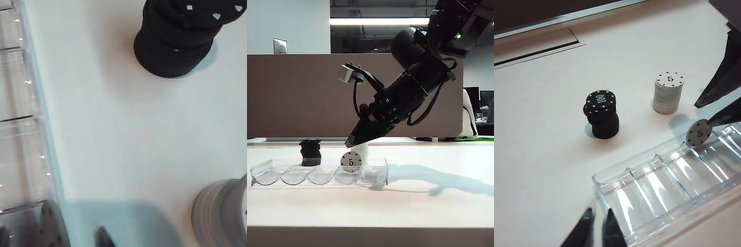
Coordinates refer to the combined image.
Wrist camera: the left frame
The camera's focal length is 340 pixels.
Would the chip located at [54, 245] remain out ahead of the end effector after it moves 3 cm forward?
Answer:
no
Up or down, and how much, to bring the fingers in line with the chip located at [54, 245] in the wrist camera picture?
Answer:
down 3.0 cm
